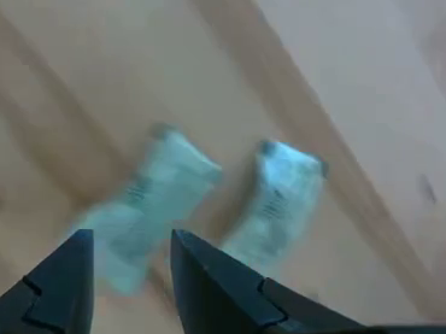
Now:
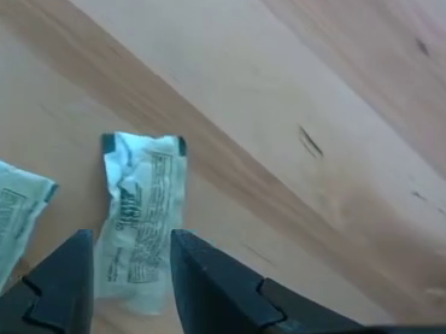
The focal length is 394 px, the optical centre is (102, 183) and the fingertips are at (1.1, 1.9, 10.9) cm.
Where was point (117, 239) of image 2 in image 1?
[255, 225]
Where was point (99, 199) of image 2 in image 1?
[248, 190]
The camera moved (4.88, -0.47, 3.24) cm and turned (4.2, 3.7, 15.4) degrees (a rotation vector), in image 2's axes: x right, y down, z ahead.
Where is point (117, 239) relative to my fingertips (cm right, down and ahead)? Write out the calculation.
Same point in image 1: (255, 225)
Lens distortion: small
Without the rotation = (255, 225) rotated by (-4.2, -3.7, -15.4) degrees = (237, 215)
Disparity in x = 237 - 117 = 120 px
Pixels from centre = 237 - 102 = 135 px
Depth = (focal length × move right - pixels from centre × move ahead) / disparity = (394 × 4.88 - 135 × 3.24) / 120 = (1922.72 - 437.4) / 120 = 1485.32 / 120 = 12.4 cm
Right of the camera = (x - centre x) × depth / focal length = (117 - 102) × 12.4 / 394 = 0.5 cm
Down from the camera = (y - centre y) × depth / focal length = (239 - 183) × 12.4 / 394 = 1.8 cm
Offset = (right, down, depth) - fingertips = (0.5, 1.8, 12.4) - (1.1, 1.9, 10.9) = (-0.6, -0.1, 1.5) cm
If I closed now, would that point be between the fingertips? maybe
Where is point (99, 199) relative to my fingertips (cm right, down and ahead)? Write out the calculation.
Same point in image 1: (248, 190)
Lens distortion: small
Without the rotation = (248, 190) rotated by (-4.2, -3.7, -15.4) degrees = (221, 183)
Disparity in x = 221 - 99 = 122 px
Pixels from centre = 221 - 102 = 119 px
Depth = (focal length × move right - pixels from centre × move ahead) / disparity = (394 × 4.88 - 119 × 3.24) / 122 = (1922.72 - 385.56) / 122 = 1537.16 / 122 = 12.6 cm
Right of the camera = (x - centre x) × depth / focal length = (99 - 102) × 12.6 / 394 = -0.1 cm
Down from the camera = (y - centre y) × depth / focal length = (199 - 183) × 12.6 / 394 = 0.5 cm
Offset = (right, down, depth) - fingertips = (-0.1, 0.5, 12.6) - (1.1, 1.9, 10.9) = (-1.2, -1.4, 1.7) cm
If I closed now, would that point be between the fingertips? no
